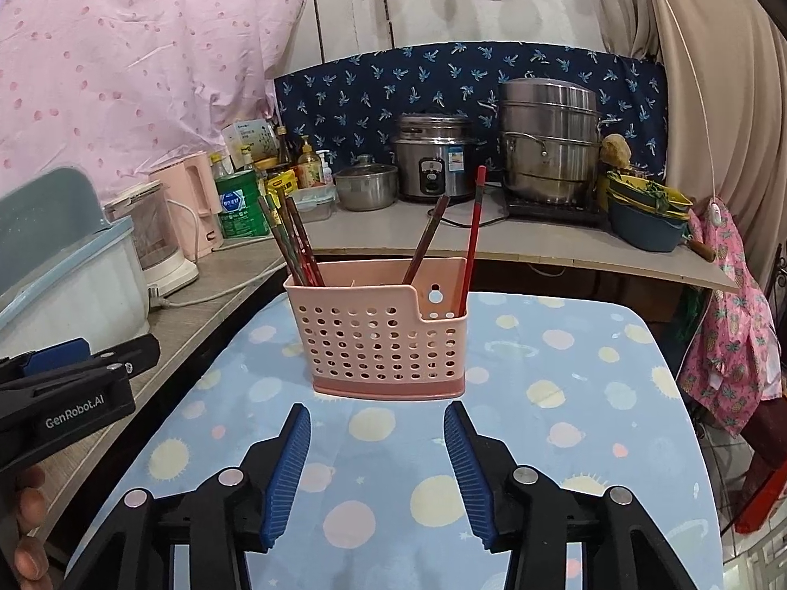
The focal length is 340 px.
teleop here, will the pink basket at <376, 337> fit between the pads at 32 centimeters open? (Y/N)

Y

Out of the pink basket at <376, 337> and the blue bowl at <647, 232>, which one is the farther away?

the blue bowl

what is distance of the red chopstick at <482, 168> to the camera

28.8 centimeters

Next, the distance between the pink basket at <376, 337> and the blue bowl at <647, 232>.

69.2 centimeters

